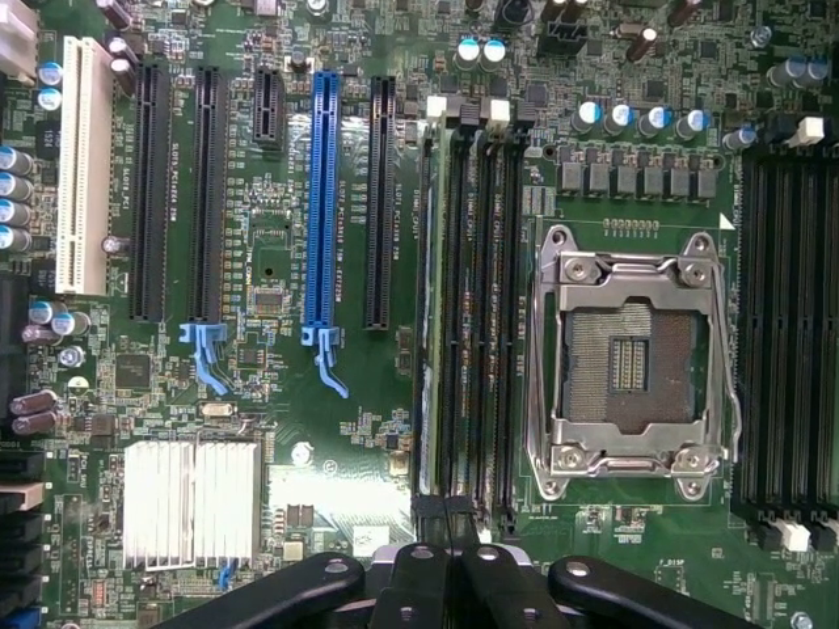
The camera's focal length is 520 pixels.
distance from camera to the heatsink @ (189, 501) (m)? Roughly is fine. about 0.18m
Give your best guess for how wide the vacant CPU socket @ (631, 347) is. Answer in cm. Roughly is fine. about 5cm
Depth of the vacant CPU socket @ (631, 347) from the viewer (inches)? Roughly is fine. about 8in
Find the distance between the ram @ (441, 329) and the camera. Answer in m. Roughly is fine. about 0.19m
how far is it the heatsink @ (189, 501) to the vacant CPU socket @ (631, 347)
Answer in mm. about 171mm
